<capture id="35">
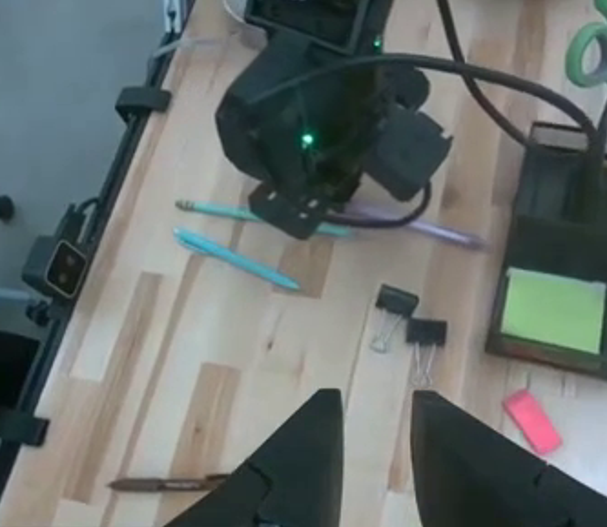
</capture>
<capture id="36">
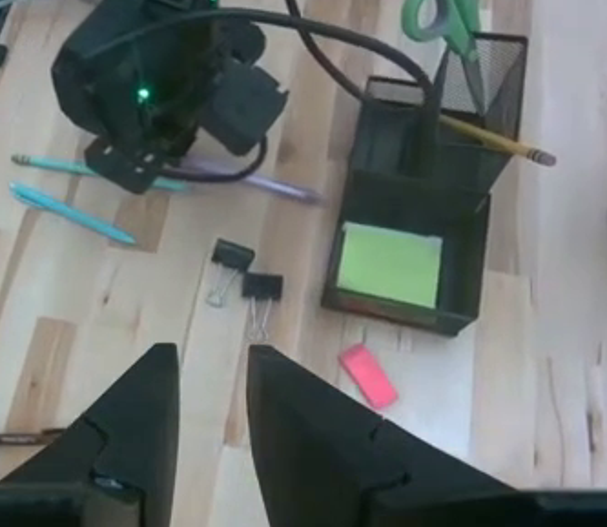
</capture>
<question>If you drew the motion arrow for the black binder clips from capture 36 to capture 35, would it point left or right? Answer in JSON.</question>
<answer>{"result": "right"}</answer>
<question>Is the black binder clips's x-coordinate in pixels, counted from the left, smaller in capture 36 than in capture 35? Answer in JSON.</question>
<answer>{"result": "yes"}</answer>
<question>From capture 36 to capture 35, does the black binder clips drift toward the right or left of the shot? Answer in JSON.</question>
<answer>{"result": "right"}</answer>
